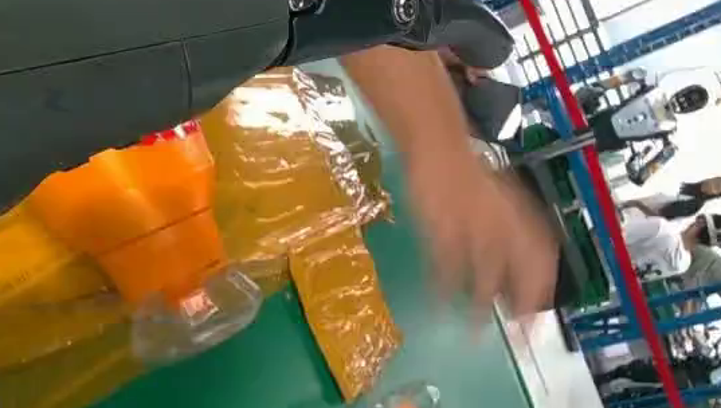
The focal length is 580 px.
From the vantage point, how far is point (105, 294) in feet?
0.88

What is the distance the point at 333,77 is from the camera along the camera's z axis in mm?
601

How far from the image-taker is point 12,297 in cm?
22.8

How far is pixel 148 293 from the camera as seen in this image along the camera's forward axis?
0.798ft

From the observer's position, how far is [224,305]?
0.26m

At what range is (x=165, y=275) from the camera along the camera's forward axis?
24.3 cm

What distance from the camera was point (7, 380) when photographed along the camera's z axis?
0.22 m
